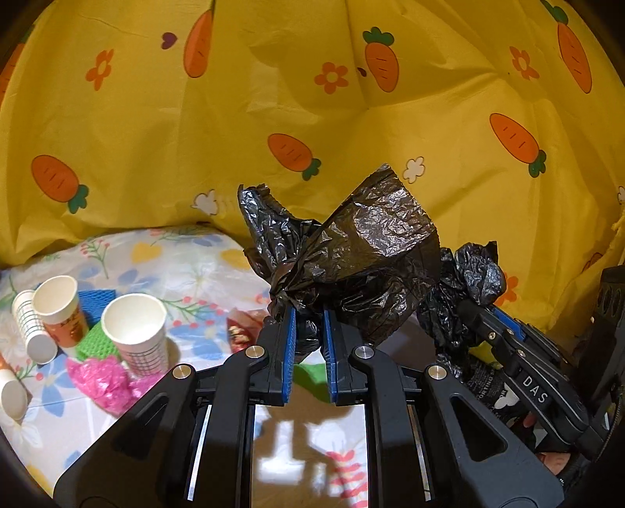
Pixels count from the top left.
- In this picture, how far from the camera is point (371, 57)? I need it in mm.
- 404 mm.
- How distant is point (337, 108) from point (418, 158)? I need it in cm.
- 24.0 cm.
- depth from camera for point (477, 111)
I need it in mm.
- 366 mm.
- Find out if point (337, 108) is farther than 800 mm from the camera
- No.
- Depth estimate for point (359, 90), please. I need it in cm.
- 49.9 cm.
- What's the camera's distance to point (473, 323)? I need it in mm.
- 138 mm.
